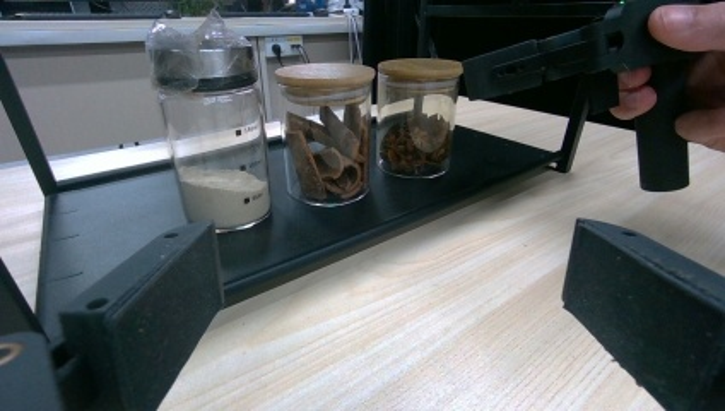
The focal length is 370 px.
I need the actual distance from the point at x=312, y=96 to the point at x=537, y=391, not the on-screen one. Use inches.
7.5 in
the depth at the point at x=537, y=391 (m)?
0.147 m
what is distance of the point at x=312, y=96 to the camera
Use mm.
229 mm
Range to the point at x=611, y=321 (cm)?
7.2 cm
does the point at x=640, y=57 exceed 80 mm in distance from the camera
Yes
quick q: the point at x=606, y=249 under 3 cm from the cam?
No
